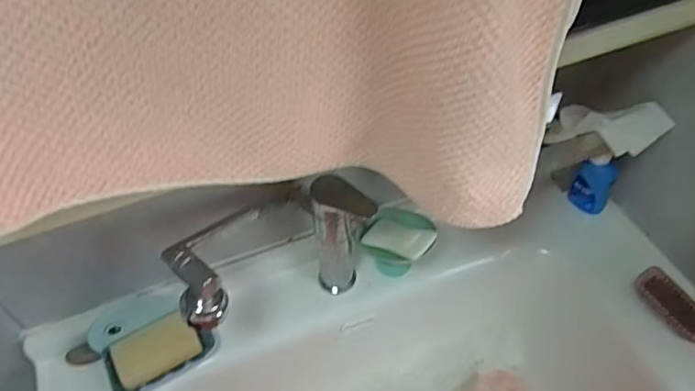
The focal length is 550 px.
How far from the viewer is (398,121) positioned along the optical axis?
17.02 inches

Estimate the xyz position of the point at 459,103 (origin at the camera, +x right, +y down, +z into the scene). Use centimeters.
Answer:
(7.6, -6.2, 37.3)

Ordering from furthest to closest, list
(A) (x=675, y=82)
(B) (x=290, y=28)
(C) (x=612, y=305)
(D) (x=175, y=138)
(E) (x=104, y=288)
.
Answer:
(C) (x=612, y=305), (E) (x=104, y=288), (A) (x=675, y=82), (D) (x=175, y=138), (B) (x=290, y=28)

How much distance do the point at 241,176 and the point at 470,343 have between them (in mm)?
512

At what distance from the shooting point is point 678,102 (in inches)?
24.84

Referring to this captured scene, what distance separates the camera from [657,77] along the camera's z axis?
64.3cm

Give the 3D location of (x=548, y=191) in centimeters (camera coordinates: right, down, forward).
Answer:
(29.9, -0.6, 82.2)

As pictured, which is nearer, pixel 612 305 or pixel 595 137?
pixel 595 137

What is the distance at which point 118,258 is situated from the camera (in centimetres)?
67.5

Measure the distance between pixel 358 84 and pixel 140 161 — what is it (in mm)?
167

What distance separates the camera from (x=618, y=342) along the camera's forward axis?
2.489 feet

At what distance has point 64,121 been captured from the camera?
1.163ft

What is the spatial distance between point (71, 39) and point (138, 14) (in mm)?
42

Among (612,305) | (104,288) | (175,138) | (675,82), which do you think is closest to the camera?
(175,138)

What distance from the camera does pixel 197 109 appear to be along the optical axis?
38.3 centimetres

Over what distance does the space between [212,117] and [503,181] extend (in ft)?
0.75

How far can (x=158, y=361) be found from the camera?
2.163ft

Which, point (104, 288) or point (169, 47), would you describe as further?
point (104, 288)

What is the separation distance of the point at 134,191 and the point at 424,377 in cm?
53.2

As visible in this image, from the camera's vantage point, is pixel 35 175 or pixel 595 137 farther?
pixel 595 137

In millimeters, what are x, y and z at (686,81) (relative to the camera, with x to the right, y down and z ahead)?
(376, -127, 612)

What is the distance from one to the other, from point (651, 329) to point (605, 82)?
33.9cm

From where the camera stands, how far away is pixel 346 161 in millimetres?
472
